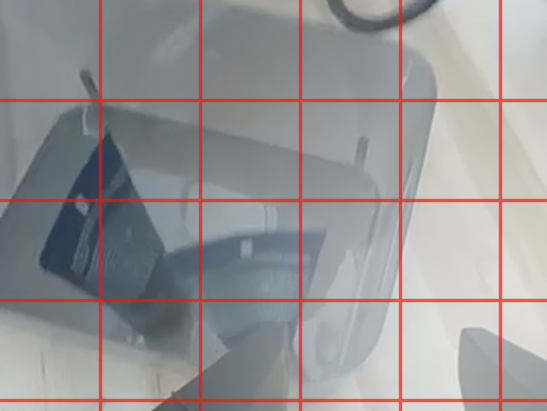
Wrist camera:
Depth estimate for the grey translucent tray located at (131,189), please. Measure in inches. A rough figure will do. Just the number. 8
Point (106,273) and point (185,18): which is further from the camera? point (185,18)
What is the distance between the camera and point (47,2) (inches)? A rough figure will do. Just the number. 10
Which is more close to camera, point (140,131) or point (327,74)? point (327,74)
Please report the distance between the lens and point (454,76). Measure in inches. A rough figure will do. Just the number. 13
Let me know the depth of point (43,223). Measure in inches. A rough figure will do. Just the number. 11
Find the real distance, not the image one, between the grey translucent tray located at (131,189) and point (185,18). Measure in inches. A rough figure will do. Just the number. 4
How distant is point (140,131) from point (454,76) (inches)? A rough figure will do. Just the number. 7
